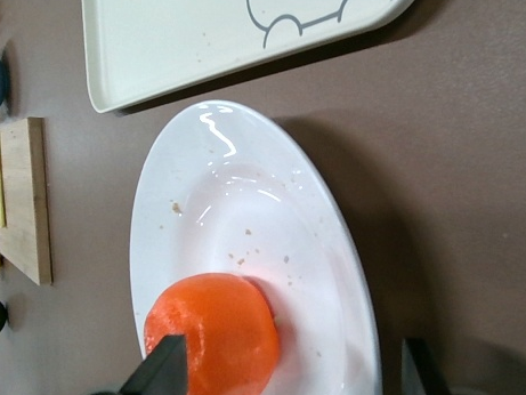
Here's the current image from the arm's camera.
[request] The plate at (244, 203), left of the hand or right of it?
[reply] Should be left.
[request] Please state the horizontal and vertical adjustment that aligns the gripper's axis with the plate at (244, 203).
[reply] It's 1.4 in left and 1.7 in up.
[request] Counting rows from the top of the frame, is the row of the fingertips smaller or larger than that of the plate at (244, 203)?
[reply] The row number is larger for the fingertips.
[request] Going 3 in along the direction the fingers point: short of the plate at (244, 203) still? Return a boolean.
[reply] true
